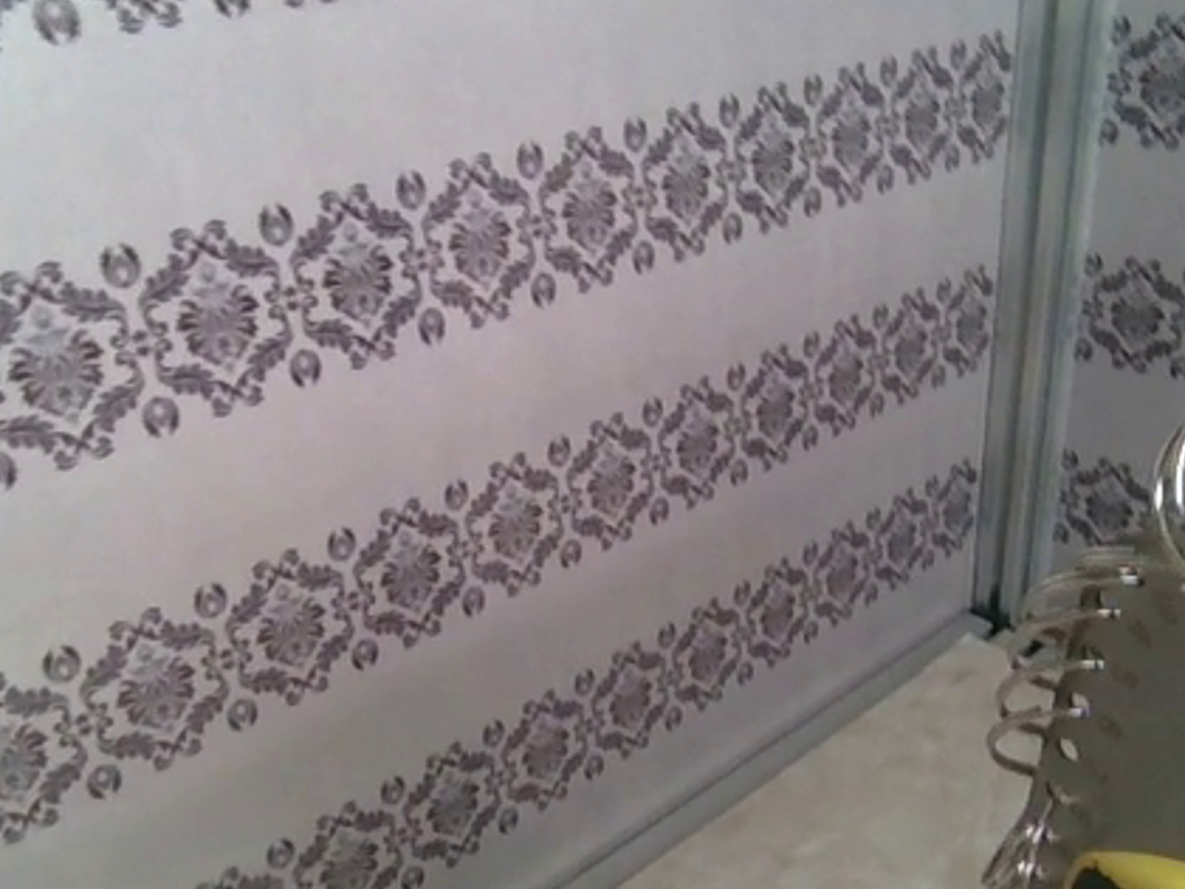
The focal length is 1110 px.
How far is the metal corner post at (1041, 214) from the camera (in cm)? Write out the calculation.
True span ≈ 4.8 cm
Edge pixels: (1002, 212), (1086, 218)
Span in the image = sqrt((1086 - 1002)^2 + (218 - 212)^2) = 84 px
Depth = focal length * true span / span in the image = 1110 * 4.8 / 84 = 63.4 cm
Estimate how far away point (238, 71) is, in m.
0.38
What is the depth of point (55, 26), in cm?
34.5
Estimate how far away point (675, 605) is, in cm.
60.8
